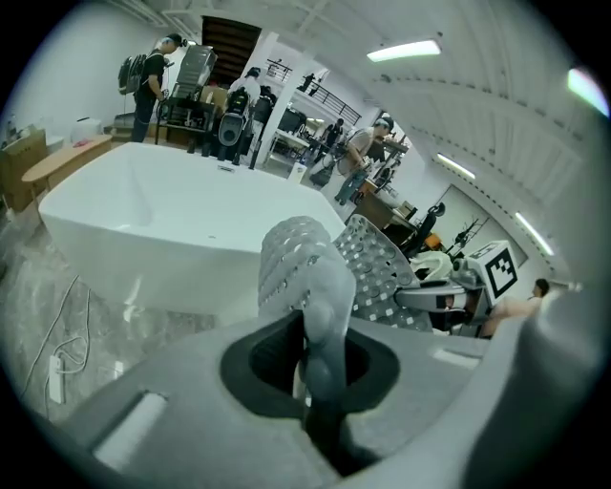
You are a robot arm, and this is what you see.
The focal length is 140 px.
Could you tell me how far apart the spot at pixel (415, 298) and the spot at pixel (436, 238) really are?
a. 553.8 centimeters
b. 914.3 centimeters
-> a
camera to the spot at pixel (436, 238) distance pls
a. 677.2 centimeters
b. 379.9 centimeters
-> b
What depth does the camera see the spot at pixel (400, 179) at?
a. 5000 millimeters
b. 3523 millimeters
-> a
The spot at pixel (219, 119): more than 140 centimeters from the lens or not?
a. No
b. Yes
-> b
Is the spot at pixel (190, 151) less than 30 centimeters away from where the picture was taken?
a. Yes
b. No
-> b
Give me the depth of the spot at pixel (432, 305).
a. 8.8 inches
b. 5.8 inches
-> b
